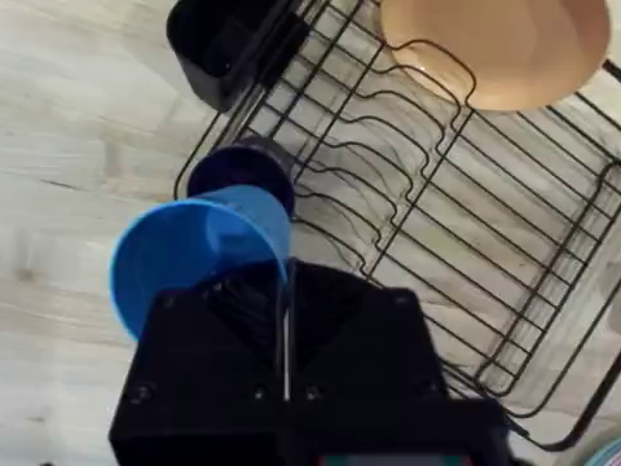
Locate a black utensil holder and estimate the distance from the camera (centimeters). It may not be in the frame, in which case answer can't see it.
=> (224, 47), 40.7 cm
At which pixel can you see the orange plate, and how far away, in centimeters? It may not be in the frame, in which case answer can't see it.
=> (496, 47), 41.7 cm
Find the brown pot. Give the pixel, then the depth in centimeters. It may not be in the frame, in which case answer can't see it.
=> can't see it
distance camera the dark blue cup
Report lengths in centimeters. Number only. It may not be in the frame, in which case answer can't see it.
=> 32.0
